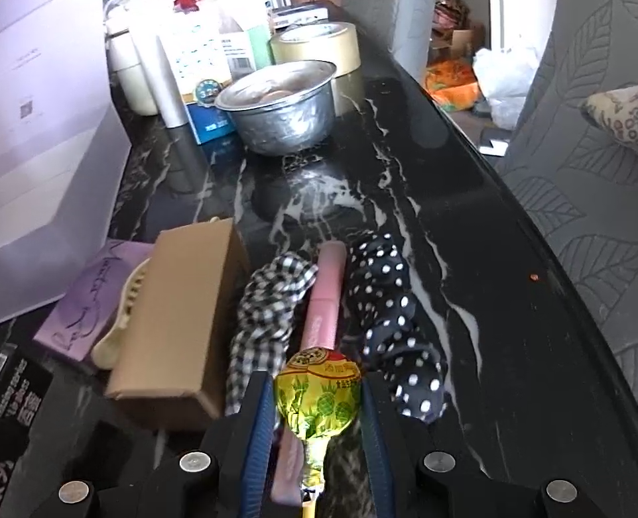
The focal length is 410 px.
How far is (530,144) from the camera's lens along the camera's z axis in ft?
1.35

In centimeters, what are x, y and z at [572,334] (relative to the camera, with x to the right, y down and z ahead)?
(12.0, 3.5, 16.5)

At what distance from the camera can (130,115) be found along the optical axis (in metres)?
0.48

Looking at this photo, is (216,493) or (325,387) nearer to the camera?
(216,493)

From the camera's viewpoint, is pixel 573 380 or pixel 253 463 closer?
pixel 253 463

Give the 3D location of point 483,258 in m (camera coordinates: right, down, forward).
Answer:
(0.089, -0.001, 0.208)

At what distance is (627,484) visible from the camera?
0.360ft

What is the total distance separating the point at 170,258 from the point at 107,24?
37.4cm

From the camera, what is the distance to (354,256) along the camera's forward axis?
195 millimetres

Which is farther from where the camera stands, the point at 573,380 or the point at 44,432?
the point at 44,432

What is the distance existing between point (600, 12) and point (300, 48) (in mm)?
328

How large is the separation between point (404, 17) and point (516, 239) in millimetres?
427

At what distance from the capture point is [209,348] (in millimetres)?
151

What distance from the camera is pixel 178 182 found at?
1.066 feet

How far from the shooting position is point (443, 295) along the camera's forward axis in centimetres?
19.6

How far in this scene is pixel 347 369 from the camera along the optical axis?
11.3cm

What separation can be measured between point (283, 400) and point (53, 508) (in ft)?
0.22

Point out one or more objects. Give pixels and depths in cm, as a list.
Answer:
- lollipop (319, 401): 10.3 cm
- black-and-white gingham scrunchie (270, 314): 16.6 cm
- navy polka-dot scrunchie (392, 328): 16.1 cm
- pink tube (326, 301): 18.4 cm
